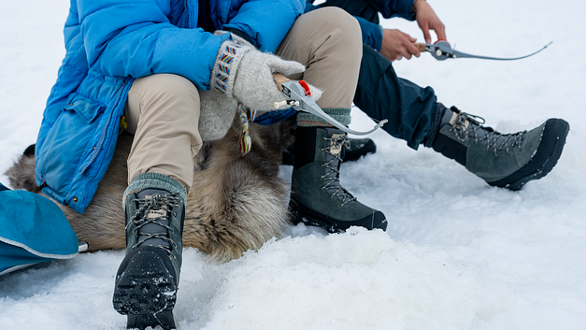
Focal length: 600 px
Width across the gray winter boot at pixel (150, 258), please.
11 cm
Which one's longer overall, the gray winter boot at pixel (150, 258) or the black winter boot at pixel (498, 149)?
The black winter boot
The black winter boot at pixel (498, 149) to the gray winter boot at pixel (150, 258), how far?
106 cm
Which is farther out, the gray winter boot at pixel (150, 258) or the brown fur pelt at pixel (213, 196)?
The brown fur pelt
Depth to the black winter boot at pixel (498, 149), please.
170 cm
